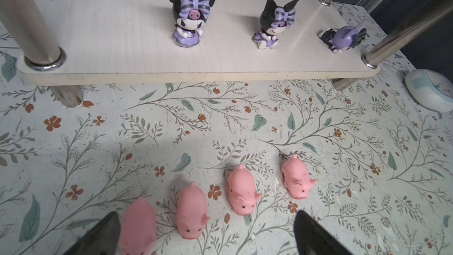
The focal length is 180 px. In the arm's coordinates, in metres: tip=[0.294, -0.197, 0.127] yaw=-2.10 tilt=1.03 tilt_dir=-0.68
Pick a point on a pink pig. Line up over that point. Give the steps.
Pink pig: at (136, 239)
Where the gripper would land: (180, 230)
Gap right in the picture ≈ -0.038 m
Gap up in the picture ≈ -0.007 m
Picture right, in the arm's axes = (cos(yaw), sin(yaw)) = (cos(-2.10), sin(-2.10)) = (-0.505, -0.863)
Picture up, in the arm's axes = (-sin(yaw), cos(yaw)) = (0.863, -0.505)
Move = gap right * picture right + gap up * picture up = -0.038 * (-0.505, -0.863) + (-0.007) * (0.863, -0.505) = (0.013, 0.036) m
New position = tip + move = (0.294, -0.197) + (0.013, 0.036) = (0.307, -0.161) m
Distance to move = sqrt(0.013^2 + 0.036^2) = 0.038 m
Lined up already (within 0.02 m)? 0.038 >= 0.02, so no
